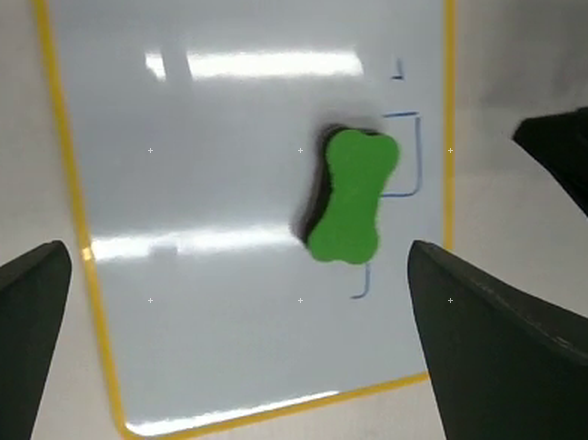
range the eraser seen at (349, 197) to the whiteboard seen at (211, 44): 0.107m.
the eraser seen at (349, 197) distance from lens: 0.312m.
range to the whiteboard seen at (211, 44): 0.283m.
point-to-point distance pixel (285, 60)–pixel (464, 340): 0.212m.
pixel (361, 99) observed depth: 0.315m.
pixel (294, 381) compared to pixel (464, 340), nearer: Pixel (464, 340).
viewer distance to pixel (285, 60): 0.297m.
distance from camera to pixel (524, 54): 0.338m.
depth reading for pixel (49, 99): 0.270m.
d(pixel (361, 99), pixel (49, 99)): 0.160m.
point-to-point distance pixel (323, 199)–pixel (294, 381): 0.115m.
